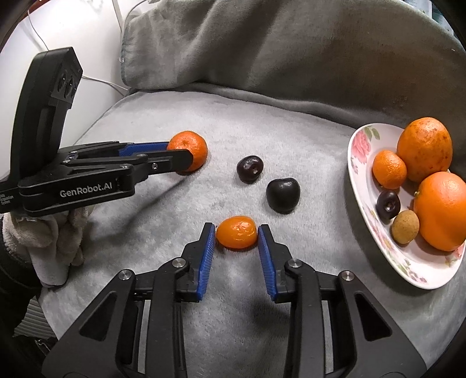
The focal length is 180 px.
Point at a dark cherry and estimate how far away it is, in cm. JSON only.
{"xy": [250, 168], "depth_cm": 14.9}
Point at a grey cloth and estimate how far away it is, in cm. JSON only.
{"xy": [235, 332], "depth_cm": 8.5}
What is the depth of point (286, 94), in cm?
22.1
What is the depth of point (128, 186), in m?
0.091
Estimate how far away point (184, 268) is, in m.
0.074
